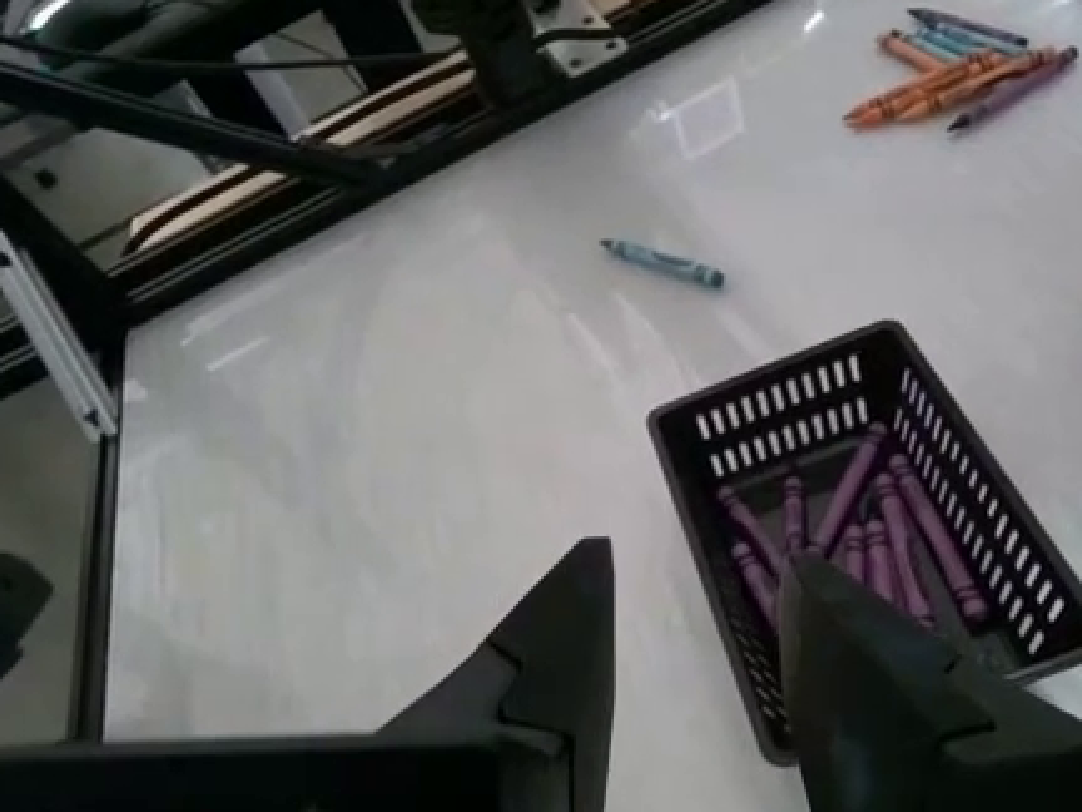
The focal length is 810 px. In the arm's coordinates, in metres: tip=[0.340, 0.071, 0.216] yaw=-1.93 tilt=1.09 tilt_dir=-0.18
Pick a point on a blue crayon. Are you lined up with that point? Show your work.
Blue crayon: pixel (634, 254)
Where the gripper would land if lowered straight down: below the image
Error right in the image ≈ -0.067 m
Error up in the image ≈ 0.350 m
Image right, in the arm's axes = (cos(yaw), sin(yaw)) = (cos(-1.93), sin(-1.93)) = (-0.352, -0.936)
Image up, in the arm's axes = (-sin(yaw), cos(yaw)) = (0.936, -0.352)
Move = error right × image right + error up × image up = -0.067 × (-0.352, -0.936) + 0.350 × (0.936, -0.352) = (0.351, -0.060) m
New position = tip + move = (0.340, 0.071) + (0.351, -0.060) = (0.691, 0.011) m
Distance to move = √(0.351² + (-0.060)²) = 0.356 m
Lined up (within 0.02 m)? 0.356 ≥ 0.02, so no
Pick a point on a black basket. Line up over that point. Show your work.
Black basket: pixel (785, 417)
Where the gripper would land if lowered straight down: below the image
Error right in the image ≈ 0.004 m
Error up in the image ≈ 0.184 m
Image right, in the arm's axes = (cos(yaw), sin(yaw)) = (cos(-1.93), sin(-1.93)) = (-0.352, -0.936)
Image up, in the arm's axes = (-sin(yaw), cos(yaw)) = (0.936, -0.352)
Move = error right × image right + error up × image up = 0.004 × (-0.352, -0.936) + 0.184 × (0.936, -0.352) = (0.171, -0.069) m
New position = tip + move = (0.340, 0.071) + (0.171, -0.069) = (0.511, 0.002) m
Distance to move = √(0.171² + (-0.069)²) = 0.184 m
Lined up already (within 0.02 m)? 0.184 ≥ 0.02, so no
